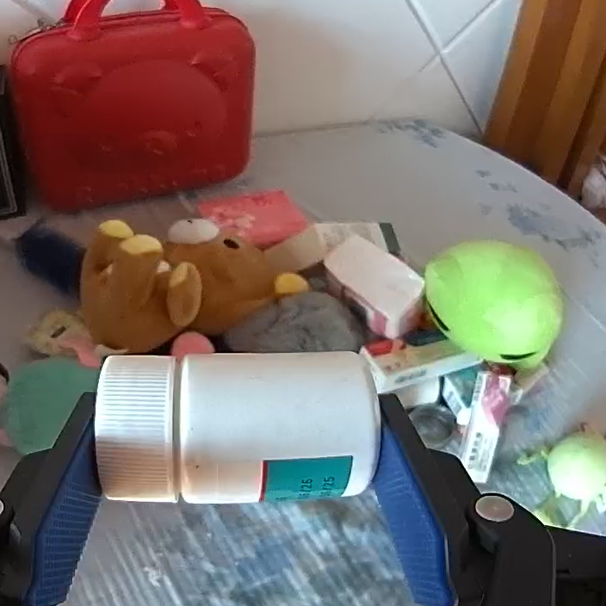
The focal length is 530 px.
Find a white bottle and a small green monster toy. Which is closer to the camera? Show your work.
White bottle: pixel (251, 426), depth ≈ 9.8 cm
Small green monster toy: pixel (579, 466), depth ≈ 38.8 cm
Depths: 9.8 < 38.8
Answer: white bottle
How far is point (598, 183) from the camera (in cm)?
111.0
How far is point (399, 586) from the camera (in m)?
0.356
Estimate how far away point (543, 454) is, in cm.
44.6
